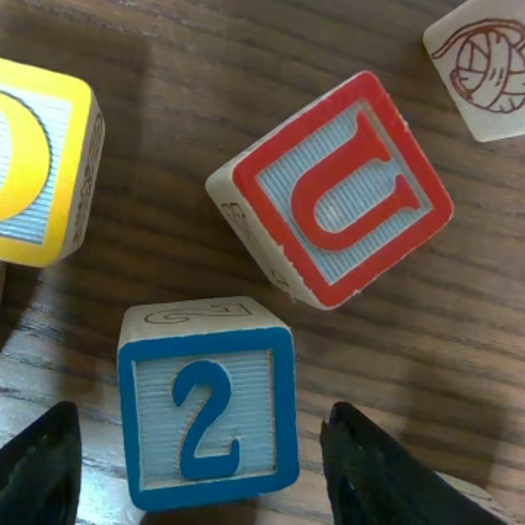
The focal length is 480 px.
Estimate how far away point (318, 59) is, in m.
0.105
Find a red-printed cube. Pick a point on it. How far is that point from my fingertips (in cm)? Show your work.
Where the fingertips would meet: at (194, 430), depth: about 9.5 cm
Red-printed cube: at (333, 201), depth: about 7.8 cm
Ahead = object depth - fingertip depth = 7.8 - 9.5 = -1.7 cm
Right of the fingertips: about 2.3 cm
Down from the fingertips: about -4.4 cm
Total distance = sqrt(ahead^2 + right^2 + down^2) = sqrt((-1.7)^2 + 2.3^2 + (-4.4)^2) = 5.2 cm
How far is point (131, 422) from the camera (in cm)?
7.7
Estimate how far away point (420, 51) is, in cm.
10.7
